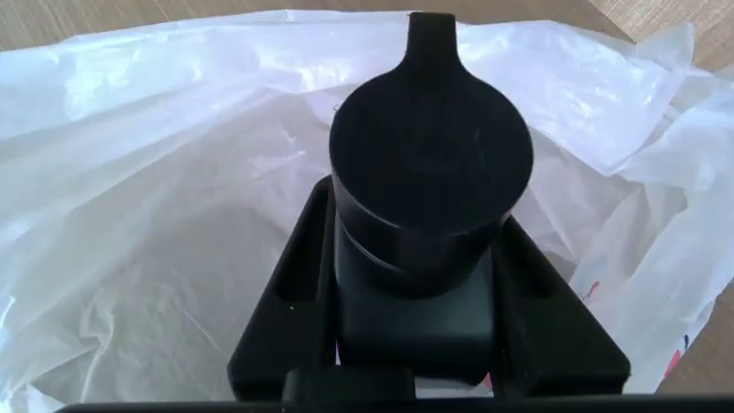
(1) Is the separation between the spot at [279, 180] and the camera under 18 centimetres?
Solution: Nope
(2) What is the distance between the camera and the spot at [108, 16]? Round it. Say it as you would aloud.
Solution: Twenty-two centimetres
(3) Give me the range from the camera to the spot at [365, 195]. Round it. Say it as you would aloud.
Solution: Six centimetres
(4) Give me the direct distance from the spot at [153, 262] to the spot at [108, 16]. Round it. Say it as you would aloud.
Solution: Fourteen centimetres
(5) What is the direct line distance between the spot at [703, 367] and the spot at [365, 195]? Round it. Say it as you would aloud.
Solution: Twenty-eight centimetres
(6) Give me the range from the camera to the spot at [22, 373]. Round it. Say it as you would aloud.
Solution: Nineteen centimetres
